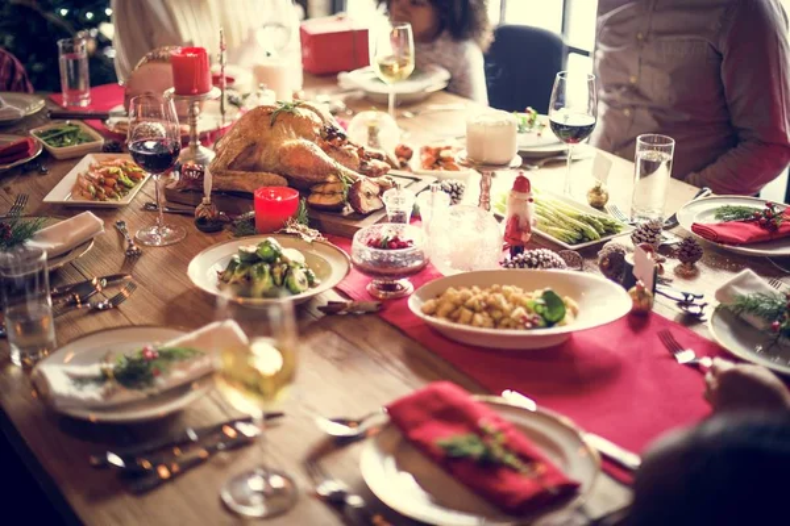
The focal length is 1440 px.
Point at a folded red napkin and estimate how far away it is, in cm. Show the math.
Position in the image: (479, 420)
Opposite edges: (403, 397), (558, 501)
Size in pixels = sqrt((558 - 403)^2 + (501 - 397)^2) = 187 px
Actual size ≈ 19.9 cm
Depth = focal length * actual size / size in pixels = 1440 * 19.9 / 187 = 153.2 cm
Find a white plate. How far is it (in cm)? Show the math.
Position in the image: (569, 284)
Opposite edges: (411, 310), (630, 300)
Size in pixels = sqrt((630 - 411)^2 + (310 - 300)^2) = 219 px
Actual size ≈ 28.1 cm
Depth = focal length * actual size / size in pixels = 1440 * 28.1 / 219 = 184.8 cm
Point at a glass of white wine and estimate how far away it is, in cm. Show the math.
Position in the image: (257, 396)
Opposite edges: (257, 514), (260, 309)
Size in pixels = sqrt((260 - 257)^2 + (514 - 309)^2) = 205 px
Actual size ≈ 21.0 cm
Depth = focal length * actual size / size in pixels = 1440 * 21.0 / 205 = 147.5 cm
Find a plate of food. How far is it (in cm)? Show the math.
Position in the image: (519, 307)
Opposite edges: (411, 309), (630, 304)
Size in pixels = sqrt((630 - 411)^2 + (309 - 304)^2) = 219 px
Actual size ≈ 27.6 cm
Depth = focal length * actual size / size in pixels = 1440 * 27.6 / 219 = 181.5 cm
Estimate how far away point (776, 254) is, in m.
2.054
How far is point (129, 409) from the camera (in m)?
1.635
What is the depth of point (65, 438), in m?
1.633
